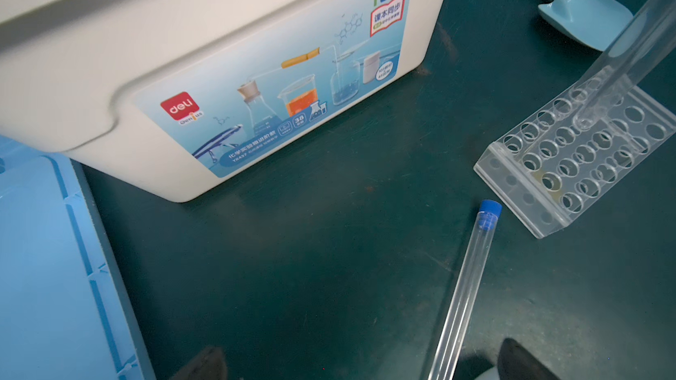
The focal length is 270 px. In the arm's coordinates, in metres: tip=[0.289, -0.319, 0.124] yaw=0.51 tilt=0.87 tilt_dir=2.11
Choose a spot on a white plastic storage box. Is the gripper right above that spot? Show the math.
White plastic storage box: pixel (169, 47)
Spot straight below the gripper: (361, 336)
Offset right in the picture ≈ -0.078 m
Offset up in the picture ≈ 0.112 m
Picture right, in the arm's axes = (cos(yaw), sin(yaw)) = (cos(0.51), sin(0.51)) = (0.873, 0.488)
Picture up, in the arm's axes = (-sin(yaw), cos(yaw)) = (-0.488, 0.873)
Move = offset right × picture right + offset up × picture up = -0.078 × (0.873, 0.488) + 0.112 × (-0.488, 0.873) = (-0.123, 0.060) m
New position = tip + move = (0.289, -0.319) + (-0.123, 0.060) = (0.166, -0.259) m
Length of the move = √((-0.123)² + 0.060²) = 0.137 m
Lined up (within 0.02 m)? 0.137 ≥ 0.02, so no
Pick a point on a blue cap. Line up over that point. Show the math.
Blue cap: pixel (490, 205)
Spot straight below the gripper: (361, 336)
Offset right in the picture ≈ 0.104 m
Offset up in the picture ≈ 0.085 m
Picture right, in the arm's axes = (cos(yaw), sin(yaw)) = (cos(0.51), sin(0.51)) = (0.873, 0.488)
Picture up, in the arm's axes = (-sin(yaw), cos(yaw)) = (-0.488, 0.873)
Move = offset right × picture right + offset up × picture up = 0.104 × (0.873, 0.488) + 0.085 × (-0.488, 0.873) = (0.049, 0.125) m
New position = tip + move = (0.289, -0.319) + (0.049, 0.125) = (0.338, -0.194) m
Length of the move = √(0.049² + 0.125²) = 0.134 m
Lined up before moving (within 0.02 m)? 0.134 ≥ 0.02, so no
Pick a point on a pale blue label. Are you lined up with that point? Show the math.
Pale blue label: pixel (245, 98)
Spot straight below the gripper: (361, 336)
Offset right in the picture ≈ -0.068 m
Offset up in the picture ≈ 0.127 m
Picture right, in the arm's axes = (cos(yaw), sin(yaw)) = (cos(0.51), sin(0.51)) = (0.873, 0.488)
Picture up, in the arm's axes = (-sin(yaw), cos(yaw)) = (-0.488, 0.873)
Move = offset right × picture right + offset up × picture up = -0.068 × (0.873, 0.488) + 0.127 × (-0.488, 0.873) = (-0.121, 0.078) m
New position = tip + move = (0.289, -0.319) + (-0.121, 0.078) = (0.168, -0.241) m
Length of the move = √((-0.121)² + 0.078²) = 0.144 m
Lined up (within 0.02 m)? 0.144 ≥ 0.02, so no
